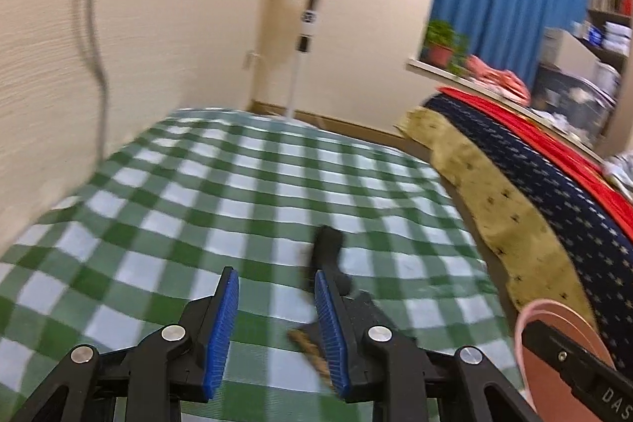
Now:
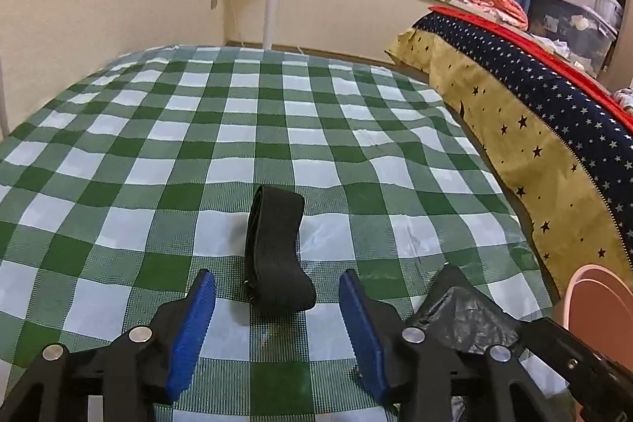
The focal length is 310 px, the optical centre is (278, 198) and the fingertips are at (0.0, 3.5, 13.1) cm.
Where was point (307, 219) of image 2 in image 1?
[342, 249]
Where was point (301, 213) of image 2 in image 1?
[339, 245]
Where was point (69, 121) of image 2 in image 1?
[161, 159]
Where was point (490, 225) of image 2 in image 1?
[461, 264]
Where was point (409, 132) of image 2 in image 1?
[410, 200]
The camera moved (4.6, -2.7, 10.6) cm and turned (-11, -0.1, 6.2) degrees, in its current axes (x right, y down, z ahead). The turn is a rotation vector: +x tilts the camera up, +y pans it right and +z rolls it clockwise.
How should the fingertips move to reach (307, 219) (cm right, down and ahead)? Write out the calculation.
Match in image 1: (342, 249)
Lens distortion: small
With the camera's turn undone = (342, 249) rotated by (11, 0.1, -6.2) degrees = (344, 182)
Shift in x = 344 − 307 = 37 px
Pixels from centre = 344 − 278 = 66 px
Depth = (focal length × move right − pixels from centre × move ahead) / shift = (310 × 4.6 − 66 × 10.6) / 37 = (1426 − 699.6) / 37 = 726.4 / 37 = 19.6 cm
Right of the camera = (x − centre x) × depth / focal length = (307 − 278) × 19.6 / 310 = 1.8 cm
Down from the camera = (y − centre y) × depth / focal length = (219 − 198) × 19.6 / 310 = 1.3 cm
Offset = (right, down, depth) − fingertips = (1.8, 1.3, 19.6) − (0.0, 3.5, 13.1) = (1.8, -2.2, 6.5) cm
Would the fingertips close on that exact spot? no
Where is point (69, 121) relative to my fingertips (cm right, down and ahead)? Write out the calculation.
Match in image 1: (161, 159)
Lens distortion: too large to triangulate
Depth by eye ≈ 23.9 cm
Right of the camera ≈ -19.9 cm
Down from the camera ≈ -7.4 cm
Offset = (right, down, depth) − fingertips = (-19.9, -7.4, 23.9) − (0.0, 3.5, 13.1) = (-19.9, -10.9, 10.8) cm
Would the fingertips close on that exact spot? no
